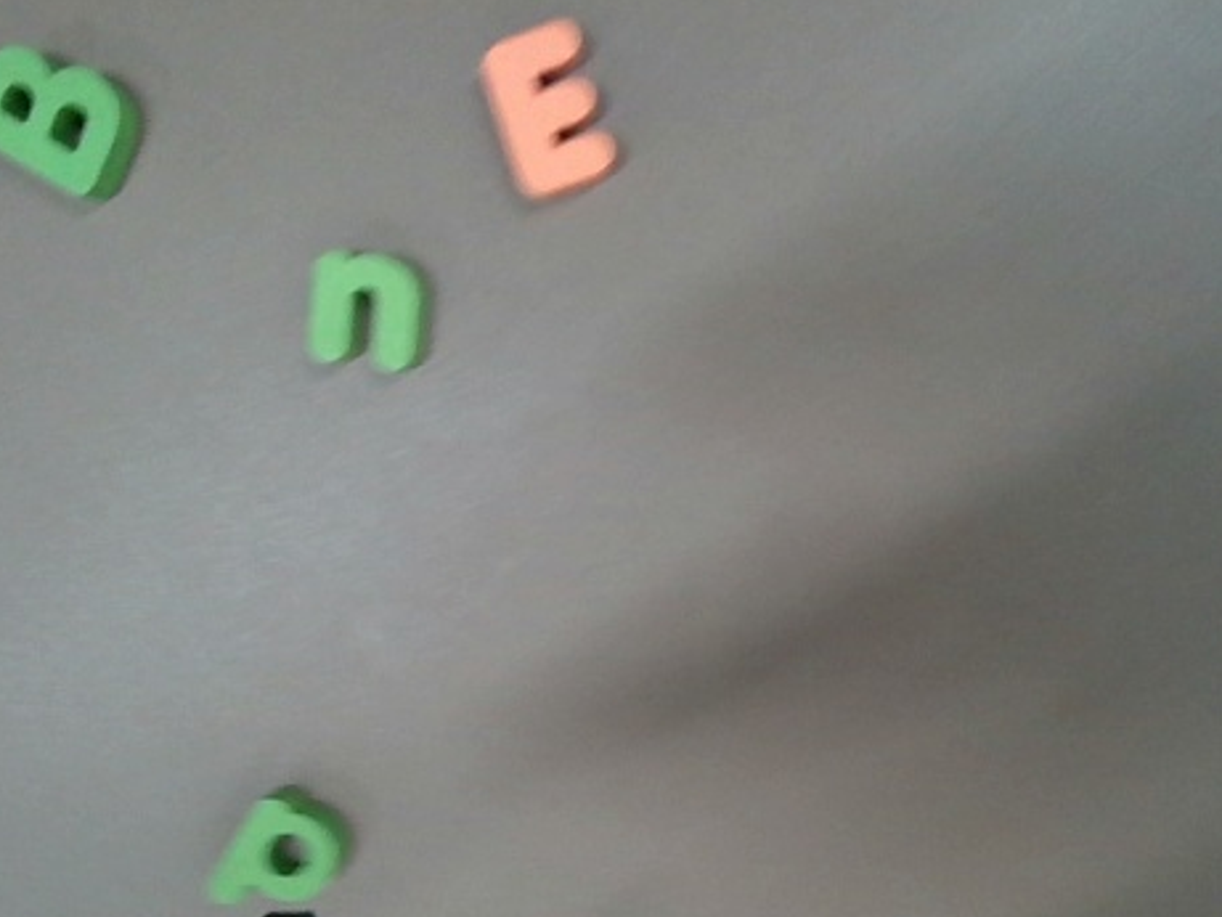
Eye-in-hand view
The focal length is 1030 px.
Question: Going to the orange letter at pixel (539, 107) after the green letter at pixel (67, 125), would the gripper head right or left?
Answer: Right.

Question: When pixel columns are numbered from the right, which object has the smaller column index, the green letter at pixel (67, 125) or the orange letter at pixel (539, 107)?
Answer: The orange letter.

